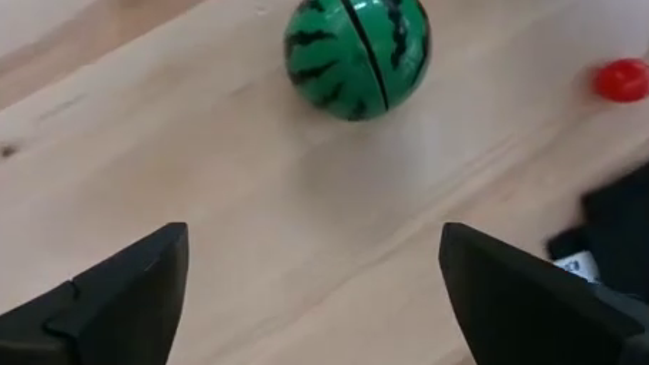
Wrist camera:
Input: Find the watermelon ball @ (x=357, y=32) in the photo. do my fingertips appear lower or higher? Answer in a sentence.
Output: In the photo, the fingertips appear lower than the watermelon ball @ (x=357, y=32).
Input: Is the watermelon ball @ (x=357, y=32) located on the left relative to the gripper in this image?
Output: No
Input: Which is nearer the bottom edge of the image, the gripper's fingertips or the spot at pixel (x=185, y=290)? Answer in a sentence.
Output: The spot at pixel (x=185, y=290) is closer to the bottom edge than the gripper's fingertips.
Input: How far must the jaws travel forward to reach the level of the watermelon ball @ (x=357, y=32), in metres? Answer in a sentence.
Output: Depth-wise, along the approach, the watermelon ball @ (x=357, y=32) lies in front of the fingers by 0.083 metres.
